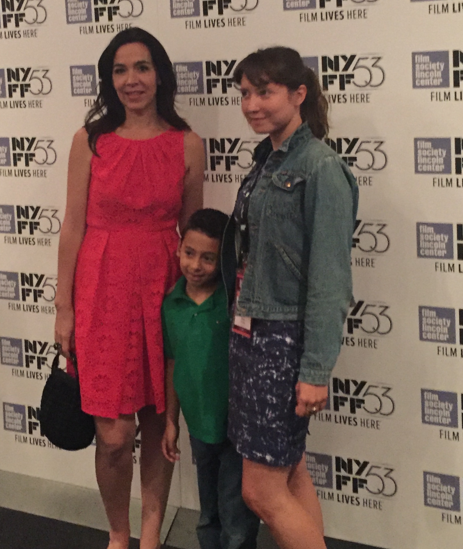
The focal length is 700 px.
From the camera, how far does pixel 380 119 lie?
6.59 ft

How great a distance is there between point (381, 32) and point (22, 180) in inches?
53.7

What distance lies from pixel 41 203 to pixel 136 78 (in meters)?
0.79

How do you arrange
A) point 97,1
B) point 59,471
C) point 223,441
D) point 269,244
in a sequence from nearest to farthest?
point 269,244, point 223,441, point 97,1, point 59,471

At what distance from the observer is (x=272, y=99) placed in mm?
1578

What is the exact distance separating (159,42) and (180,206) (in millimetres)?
485

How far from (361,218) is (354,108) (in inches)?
12.8

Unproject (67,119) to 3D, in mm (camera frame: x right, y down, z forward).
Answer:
(-568, -537, 2417)

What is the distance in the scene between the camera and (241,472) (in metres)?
1.89

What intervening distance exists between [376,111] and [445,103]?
19 centimetres

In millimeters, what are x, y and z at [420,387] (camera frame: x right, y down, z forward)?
(568, 338, 2133)

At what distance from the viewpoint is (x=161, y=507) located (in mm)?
2201

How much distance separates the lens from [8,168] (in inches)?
101

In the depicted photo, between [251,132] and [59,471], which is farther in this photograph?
[59,471]

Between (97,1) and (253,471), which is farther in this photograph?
(97,1)

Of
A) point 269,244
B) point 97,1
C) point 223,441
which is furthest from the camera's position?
point 97,1

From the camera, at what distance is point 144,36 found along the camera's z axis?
193cm

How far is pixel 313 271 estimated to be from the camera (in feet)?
5.01

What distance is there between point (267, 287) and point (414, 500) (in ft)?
3.35

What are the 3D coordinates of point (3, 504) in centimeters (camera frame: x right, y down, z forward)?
(-86, 87, 271)

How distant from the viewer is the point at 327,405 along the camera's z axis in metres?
2.26

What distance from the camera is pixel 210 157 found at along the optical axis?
7.36 feet

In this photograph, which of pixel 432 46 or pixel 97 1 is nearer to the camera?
pixel 432 46
